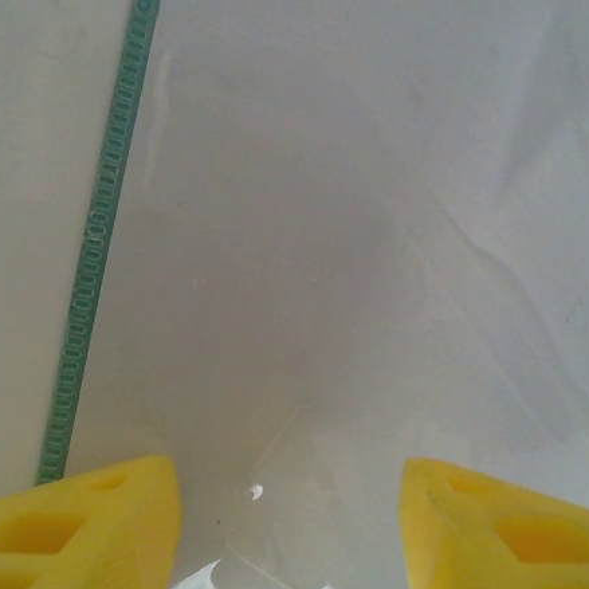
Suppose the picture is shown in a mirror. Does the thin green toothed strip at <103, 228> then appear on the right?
Yes

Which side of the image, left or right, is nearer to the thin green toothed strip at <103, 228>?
Left

